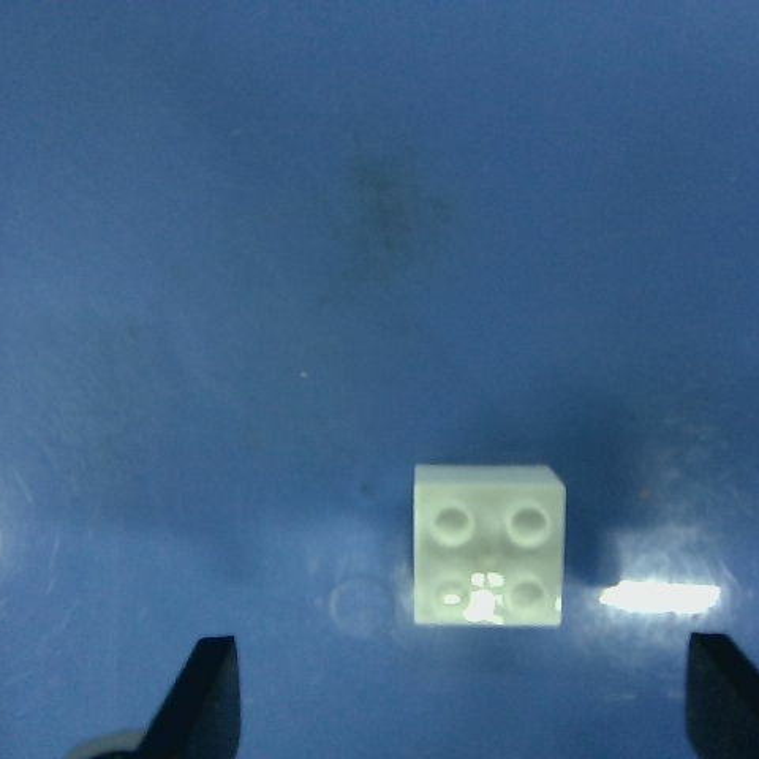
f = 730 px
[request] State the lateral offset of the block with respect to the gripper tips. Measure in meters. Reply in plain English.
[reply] The left-right offset of the block with respect to the end effector is 0.006 m right.
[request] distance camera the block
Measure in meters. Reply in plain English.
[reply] From the lens, the block is about 0.166 m away.
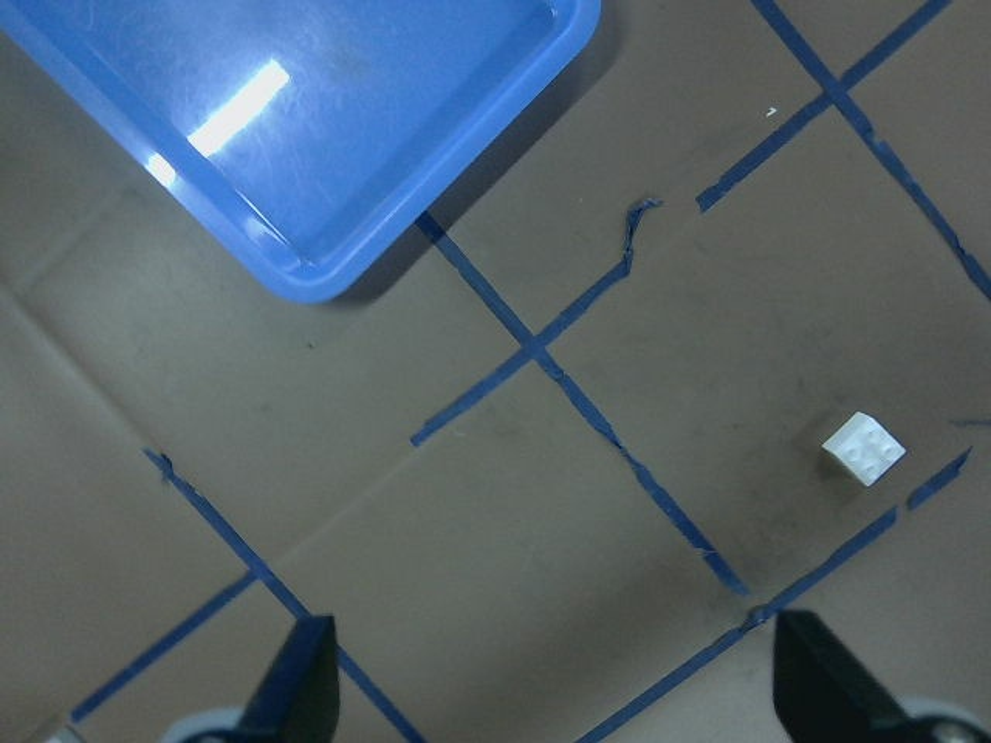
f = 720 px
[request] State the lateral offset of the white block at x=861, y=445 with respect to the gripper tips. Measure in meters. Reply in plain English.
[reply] The left-right offset of the white block at x=861, y=445 with respect to the end effector is 0.210 m right.
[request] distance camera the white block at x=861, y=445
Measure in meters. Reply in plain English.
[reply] From the lens, the white block at x=861, y=445 is about 0.441 m away.
